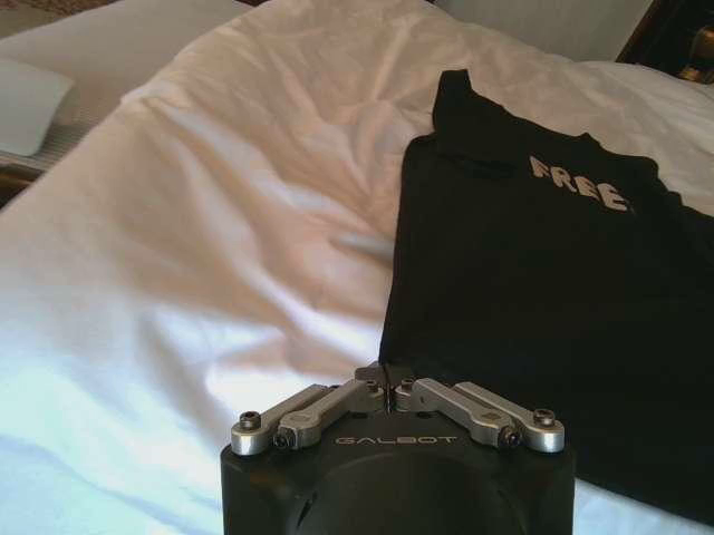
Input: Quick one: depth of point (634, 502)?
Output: 325 mm
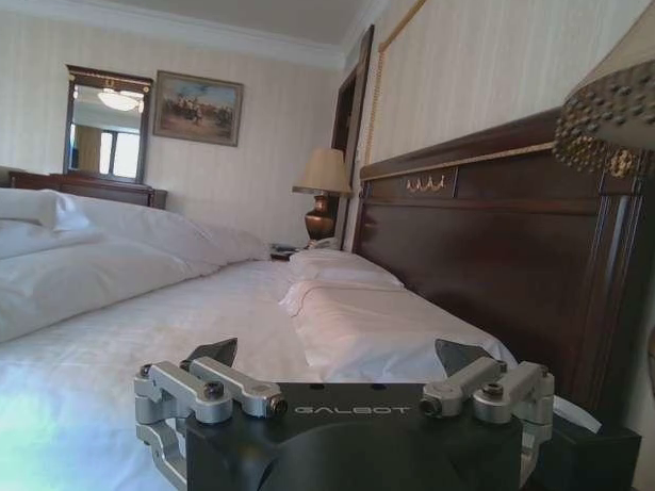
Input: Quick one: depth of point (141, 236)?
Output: 1310 mm
